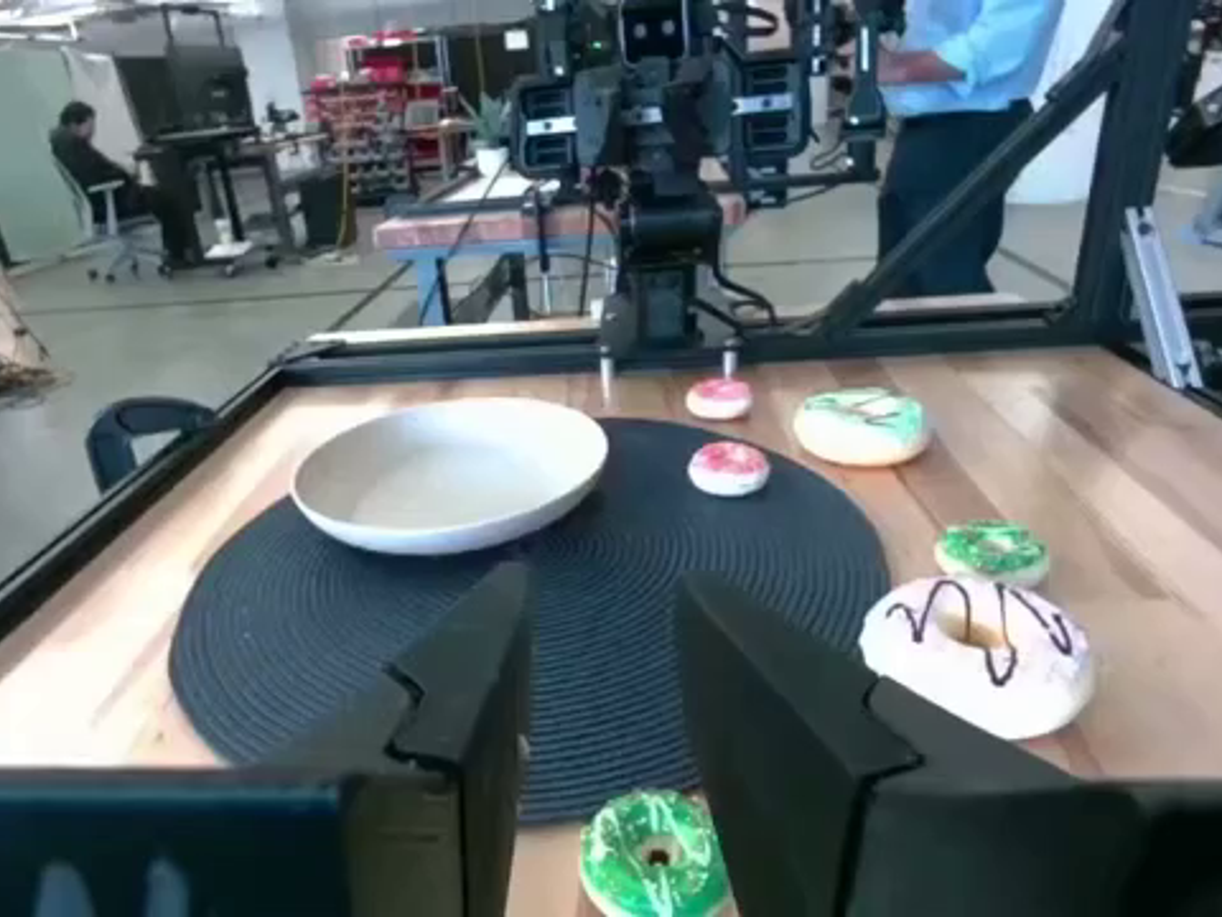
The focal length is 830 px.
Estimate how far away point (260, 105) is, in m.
4.87
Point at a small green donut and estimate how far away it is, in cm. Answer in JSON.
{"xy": [983, 548], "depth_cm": 40.3}
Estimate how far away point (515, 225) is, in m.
1.79
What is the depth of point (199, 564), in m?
0.49
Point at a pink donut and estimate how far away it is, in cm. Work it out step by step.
Pixel: (719, 398)
Opposite edges: (686, 398), (749, 398)
Size in the image = 749 - 686 = 63 px
Real size ≈ 4.8 cm
Distance from the camera = focal length × real size / size in the image = 830 × 4.8 / 63 = 63.2 cm
